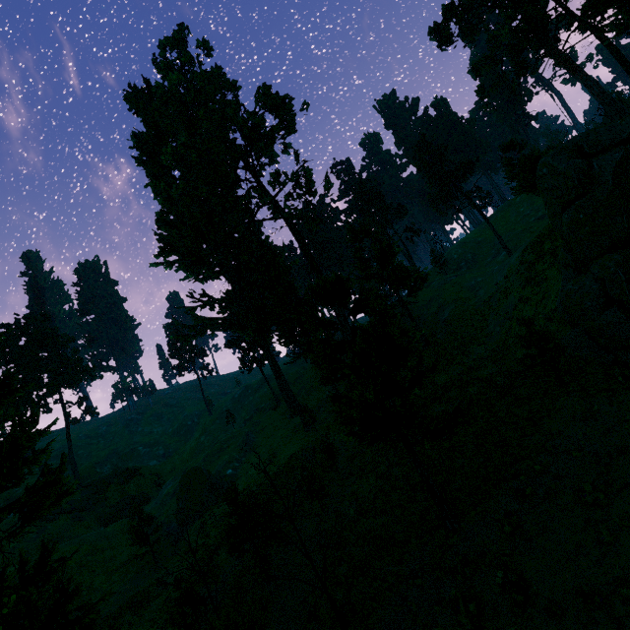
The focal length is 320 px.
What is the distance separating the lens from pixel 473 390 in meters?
20.5

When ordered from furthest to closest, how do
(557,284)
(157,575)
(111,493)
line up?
(111,493)
(157,575)
(557,284)

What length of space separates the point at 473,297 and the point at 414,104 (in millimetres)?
61737

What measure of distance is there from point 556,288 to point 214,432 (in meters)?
64.2

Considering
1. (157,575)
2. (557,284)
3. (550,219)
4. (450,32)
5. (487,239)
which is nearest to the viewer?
(550,219)

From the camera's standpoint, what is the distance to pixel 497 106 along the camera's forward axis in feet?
236

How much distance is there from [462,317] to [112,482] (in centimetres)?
6135

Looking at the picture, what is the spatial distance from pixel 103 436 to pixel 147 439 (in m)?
14.7

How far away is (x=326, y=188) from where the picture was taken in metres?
36.8

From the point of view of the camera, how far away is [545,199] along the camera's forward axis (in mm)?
18844

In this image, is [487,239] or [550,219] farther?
[487,239]

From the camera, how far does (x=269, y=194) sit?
152ft

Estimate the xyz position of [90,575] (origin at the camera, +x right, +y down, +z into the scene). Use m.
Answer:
(-23.68, 27.41, 33.16)

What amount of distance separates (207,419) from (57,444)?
4121 centimetres

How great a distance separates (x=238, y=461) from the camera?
41250mm

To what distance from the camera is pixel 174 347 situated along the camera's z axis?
7262 centimetres

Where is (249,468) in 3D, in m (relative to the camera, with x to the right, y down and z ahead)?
(-8.10, 18.95, 39.00)

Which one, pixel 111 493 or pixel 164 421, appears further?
pixel 164 421

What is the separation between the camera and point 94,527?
1822 inches

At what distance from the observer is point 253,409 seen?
63781 millimetres

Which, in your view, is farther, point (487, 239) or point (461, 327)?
point (487, 239)

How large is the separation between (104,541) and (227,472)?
16.0m

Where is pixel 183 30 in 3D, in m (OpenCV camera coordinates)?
(-19.79, -42.92, 47.44)
